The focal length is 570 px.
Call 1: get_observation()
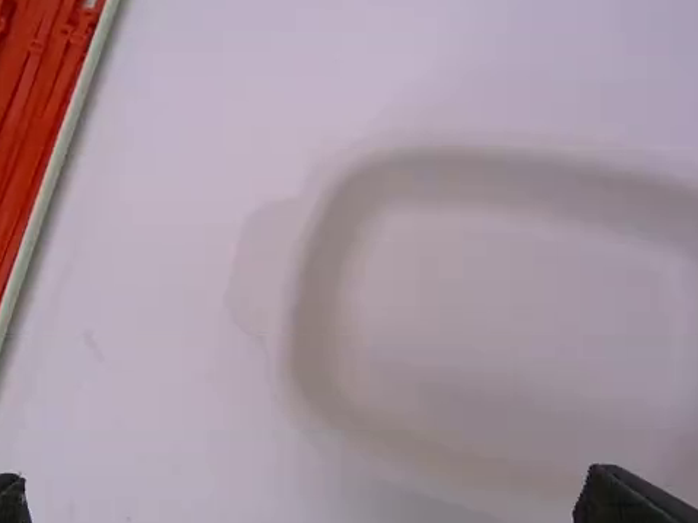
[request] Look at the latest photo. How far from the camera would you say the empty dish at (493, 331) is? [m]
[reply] 0.262 m
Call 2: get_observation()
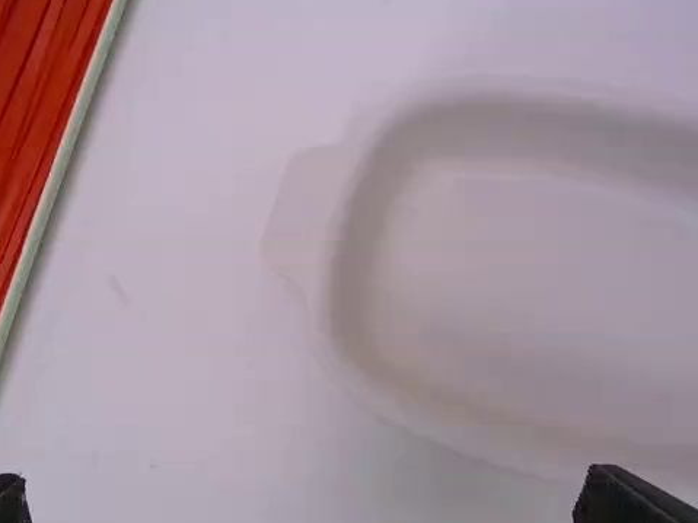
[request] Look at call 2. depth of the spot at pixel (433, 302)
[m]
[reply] 0.255 m
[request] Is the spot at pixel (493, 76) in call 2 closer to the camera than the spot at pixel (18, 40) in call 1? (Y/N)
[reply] Y
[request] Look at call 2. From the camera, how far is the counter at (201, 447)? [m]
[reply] 0.253 m
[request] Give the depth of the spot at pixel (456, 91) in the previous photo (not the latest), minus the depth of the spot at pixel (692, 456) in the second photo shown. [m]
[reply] 0.073 m
